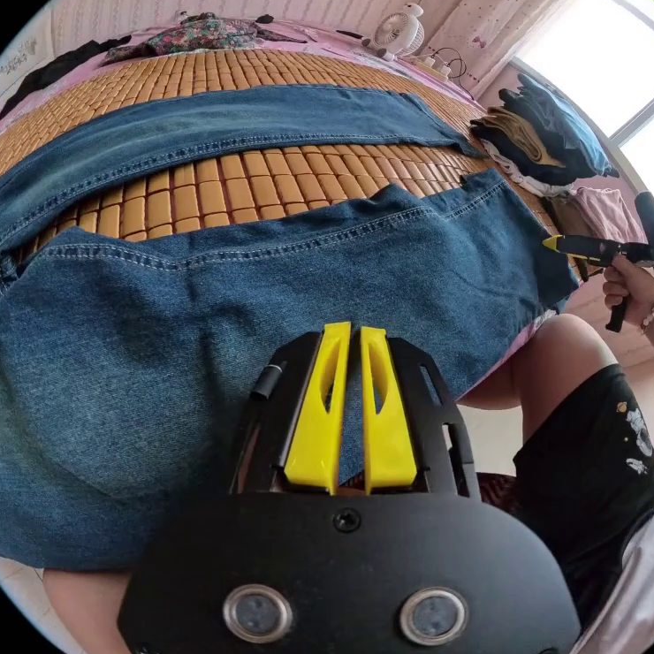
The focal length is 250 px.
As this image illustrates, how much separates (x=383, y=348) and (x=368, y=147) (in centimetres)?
33.2

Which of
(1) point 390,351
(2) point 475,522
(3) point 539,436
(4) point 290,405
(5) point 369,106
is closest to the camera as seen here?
(2) point 475,522

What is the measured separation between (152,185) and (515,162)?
0.754m

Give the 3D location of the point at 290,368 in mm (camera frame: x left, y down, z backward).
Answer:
(14, 16, -95)

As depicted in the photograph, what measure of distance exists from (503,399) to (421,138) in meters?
0.524

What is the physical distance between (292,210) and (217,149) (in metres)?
0.112

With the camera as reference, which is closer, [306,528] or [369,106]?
[306,528]

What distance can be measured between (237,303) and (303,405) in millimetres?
104

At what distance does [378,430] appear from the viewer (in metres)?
0.073

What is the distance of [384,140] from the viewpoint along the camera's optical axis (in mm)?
313

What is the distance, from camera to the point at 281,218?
20.1 cm

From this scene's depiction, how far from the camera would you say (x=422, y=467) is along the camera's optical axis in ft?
0.198

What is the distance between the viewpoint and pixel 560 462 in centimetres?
19.2

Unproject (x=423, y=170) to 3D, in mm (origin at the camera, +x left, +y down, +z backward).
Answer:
(-143, -243, -318)

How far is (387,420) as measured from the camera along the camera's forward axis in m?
0.076

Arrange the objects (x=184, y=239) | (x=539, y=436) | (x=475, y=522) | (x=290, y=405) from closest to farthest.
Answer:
(x=475, y=522), (x=290, y=405), (x=184, y=239), (x=539, y=436)

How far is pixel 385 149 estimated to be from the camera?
31.0 centimetres

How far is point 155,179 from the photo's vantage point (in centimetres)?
18.7

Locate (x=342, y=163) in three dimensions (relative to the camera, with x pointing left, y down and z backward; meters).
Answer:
(-0.014, -0.199, -0.266)

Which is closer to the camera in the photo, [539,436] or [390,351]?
[390,351]

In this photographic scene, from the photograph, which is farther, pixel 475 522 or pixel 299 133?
pixel 299 133

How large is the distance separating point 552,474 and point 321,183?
0.452m

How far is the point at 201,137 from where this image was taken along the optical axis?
207 mm
